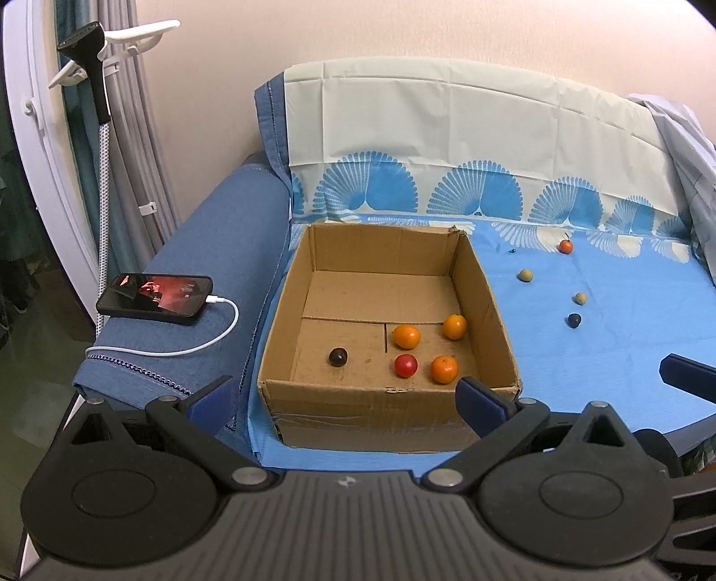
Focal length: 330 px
Prompt: Which object has the greater depth, the red fruit at pixel [406, 365] or the open cardboard box at pixel [389, 402]?
Response: the red fruit

Prompt: delta depth the small orange-red fruit at pixel [566, 246] vs the phone at pixel [154, 298]?
Response: 33.4 cm

Prompt: Please tell me whether the dark plum at pixel [338, 356] or the dark fruit at pixel [574, 320] is farther from the camera.
Response: the dark fruit

Prompt: the spot at pixel [606, 285] or the spot at pixel [115, 320] nearer to camera
Response: the spot at pixel [115, 320]

Prompt: Need depth of the spot at pixel [311, 40] from the camera.
Response: 70.8 cm

